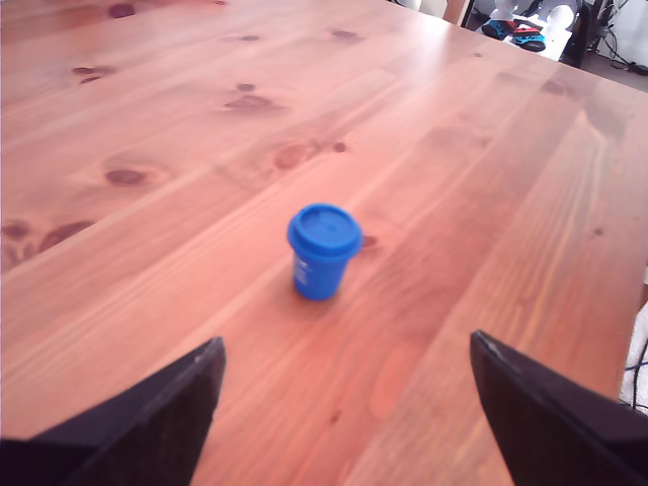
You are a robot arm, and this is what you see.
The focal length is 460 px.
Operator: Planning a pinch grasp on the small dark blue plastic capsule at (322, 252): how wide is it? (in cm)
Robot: In reality, the small dark blue plastic capsule at (322, 252) is 3.1 centimetres wide.
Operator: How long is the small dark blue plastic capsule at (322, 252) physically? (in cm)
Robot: The physical length of the small dark blue plastic capsule at (322, 252) comes to roughly 4.9 centimetres.
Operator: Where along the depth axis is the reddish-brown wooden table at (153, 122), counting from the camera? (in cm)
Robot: The camera sees the reddish-brown wooden table at (153, 122) at a depth of 33.5 centimetres.
